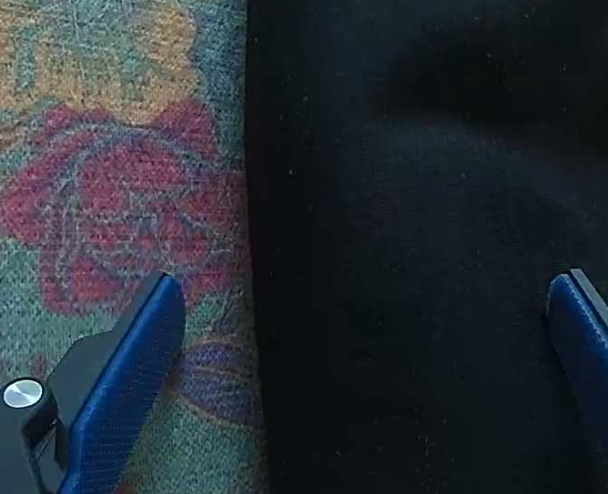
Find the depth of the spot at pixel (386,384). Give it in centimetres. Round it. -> Roughly 12 centimetres.
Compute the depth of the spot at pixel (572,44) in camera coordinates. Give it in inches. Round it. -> The camera is 6 inches from the spot at pixel (572,44).
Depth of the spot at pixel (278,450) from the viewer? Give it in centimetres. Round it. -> Looks like 12 centimetres.
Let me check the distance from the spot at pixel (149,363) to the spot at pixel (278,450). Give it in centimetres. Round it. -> About 4 centimetres.
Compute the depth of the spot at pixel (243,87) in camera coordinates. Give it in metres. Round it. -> 0.15 metres.
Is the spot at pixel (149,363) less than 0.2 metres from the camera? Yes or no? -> yes
